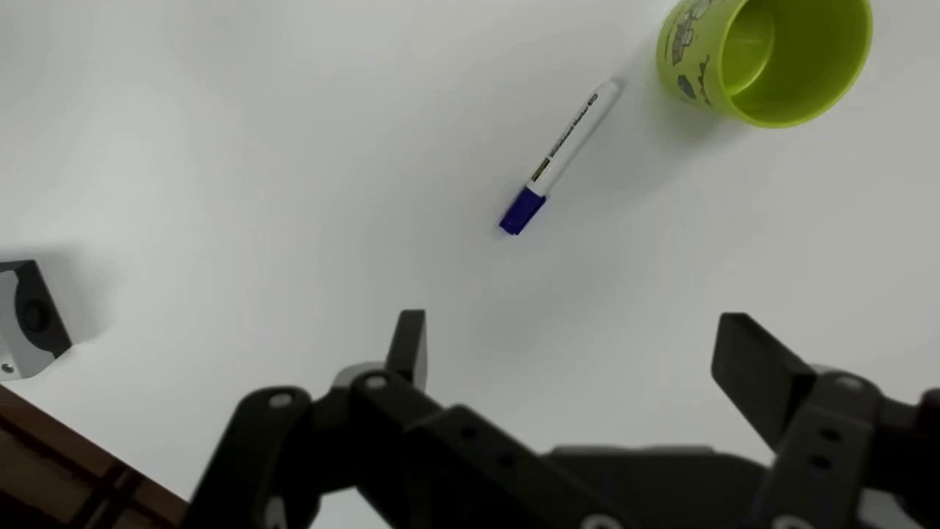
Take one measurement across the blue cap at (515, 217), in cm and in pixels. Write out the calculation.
Real span ≈ 3.7 cm
Opposite edges: (505, 231), (535, 193)
Apparent span = sqrt((535 - 505)^2 + (231 - 193)^2) = 48 px
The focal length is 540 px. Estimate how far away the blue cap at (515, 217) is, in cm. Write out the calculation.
Depth = focal length * real span / apparent span = 540 * 3.7 / 48 = 41.6 cm
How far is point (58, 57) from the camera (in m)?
0.37
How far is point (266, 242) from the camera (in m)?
0.43
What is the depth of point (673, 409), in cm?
51.6
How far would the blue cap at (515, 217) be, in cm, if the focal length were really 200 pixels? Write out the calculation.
Depth = focal length * real span / apparent span = 200 * 3.7 / 48 = 15.4 cm
